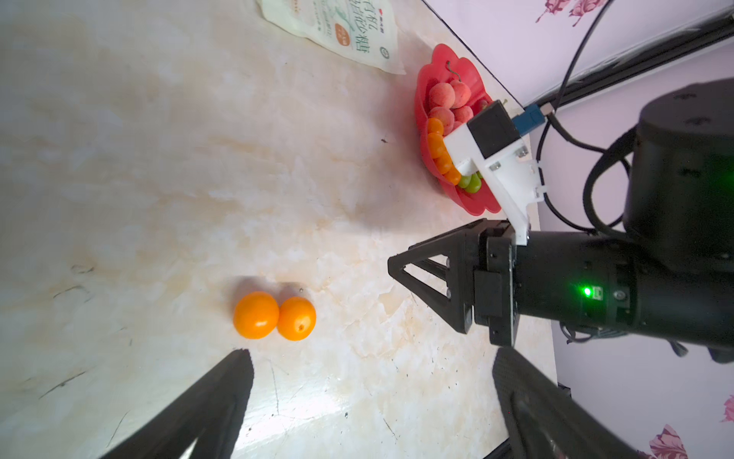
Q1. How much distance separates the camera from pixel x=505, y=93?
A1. 66.6cm

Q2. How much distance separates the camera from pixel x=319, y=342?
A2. 24.4cm

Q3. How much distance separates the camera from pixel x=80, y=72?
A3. 16.7cm

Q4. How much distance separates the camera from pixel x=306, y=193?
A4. 25.9cm

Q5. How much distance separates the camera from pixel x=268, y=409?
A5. 20.8cm

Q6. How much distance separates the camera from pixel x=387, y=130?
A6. 35.1cm

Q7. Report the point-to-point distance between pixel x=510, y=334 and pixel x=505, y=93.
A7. 68.5cm

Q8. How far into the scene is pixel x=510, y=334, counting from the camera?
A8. 15.4cm

